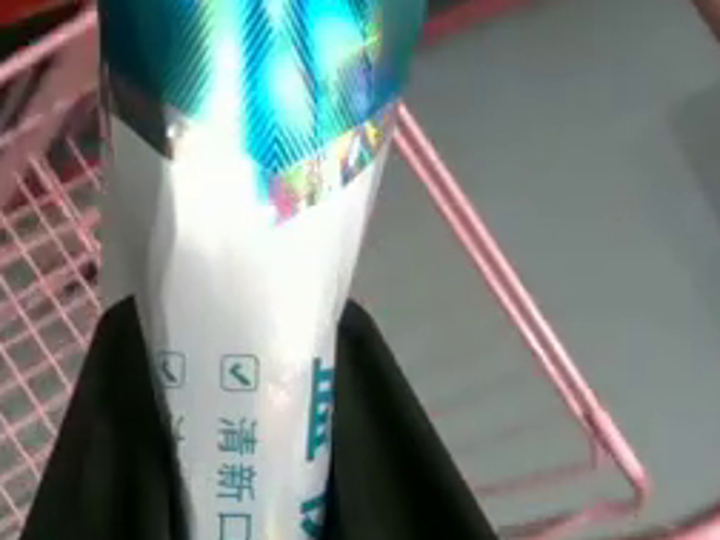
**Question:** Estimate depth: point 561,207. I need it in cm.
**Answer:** 166.6 cm

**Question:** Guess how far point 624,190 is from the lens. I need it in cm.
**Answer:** 173.8 cm

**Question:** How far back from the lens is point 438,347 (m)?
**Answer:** 1.470 m

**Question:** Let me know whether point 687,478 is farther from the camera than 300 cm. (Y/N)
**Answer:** N

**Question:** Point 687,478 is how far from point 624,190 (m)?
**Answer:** 0.490 m

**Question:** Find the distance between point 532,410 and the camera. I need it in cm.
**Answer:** 151.3 cm

